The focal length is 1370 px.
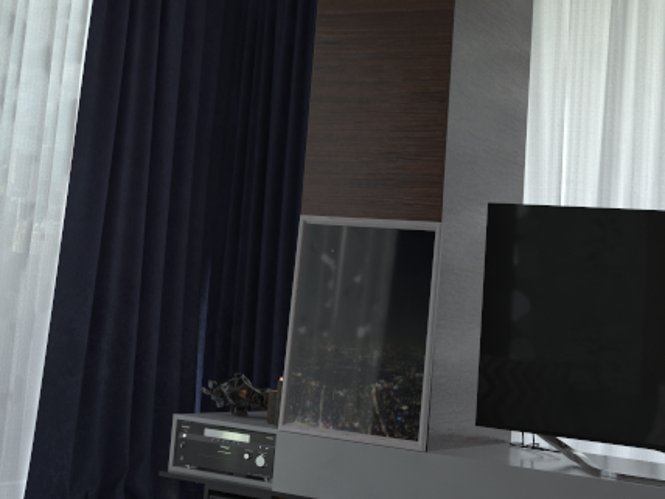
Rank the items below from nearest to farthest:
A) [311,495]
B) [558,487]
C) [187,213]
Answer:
[558,487] → [311,495] → [187,213]

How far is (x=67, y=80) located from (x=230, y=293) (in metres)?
1.45

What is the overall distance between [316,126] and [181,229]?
5.31 ft

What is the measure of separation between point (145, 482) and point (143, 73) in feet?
5.69

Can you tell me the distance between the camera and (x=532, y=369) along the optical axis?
174 inches

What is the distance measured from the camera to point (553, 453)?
485 centimetres

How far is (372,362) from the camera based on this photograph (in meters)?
4.46

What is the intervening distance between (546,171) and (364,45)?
1548 millimetres

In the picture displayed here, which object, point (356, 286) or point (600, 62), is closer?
point (356, 286)

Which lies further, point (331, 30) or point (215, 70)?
point (215, 70)

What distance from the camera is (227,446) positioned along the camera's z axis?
470cm

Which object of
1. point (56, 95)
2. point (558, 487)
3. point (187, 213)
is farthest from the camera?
point (187, 213)

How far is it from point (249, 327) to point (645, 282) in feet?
7.87

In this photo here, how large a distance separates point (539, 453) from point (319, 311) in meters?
0.89

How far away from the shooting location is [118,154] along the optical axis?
568 cm

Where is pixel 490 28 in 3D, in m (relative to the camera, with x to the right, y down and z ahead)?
(0.55, -0.76, 4.78)

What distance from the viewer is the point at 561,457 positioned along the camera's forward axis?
4.70 m

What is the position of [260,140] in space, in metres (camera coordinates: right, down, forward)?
(-0.33, -0.50, 6.33)

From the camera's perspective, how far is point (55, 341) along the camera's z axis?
17.7 ft

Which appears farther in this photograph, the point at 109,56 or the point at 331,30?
the point at 109,56

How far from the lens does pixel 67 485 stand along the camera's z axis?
18.0 feet

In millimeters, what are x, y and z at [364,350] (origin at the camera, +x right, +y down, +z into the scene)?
(96, 315, 4484)

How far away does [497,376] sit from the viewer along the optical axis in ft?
14.7
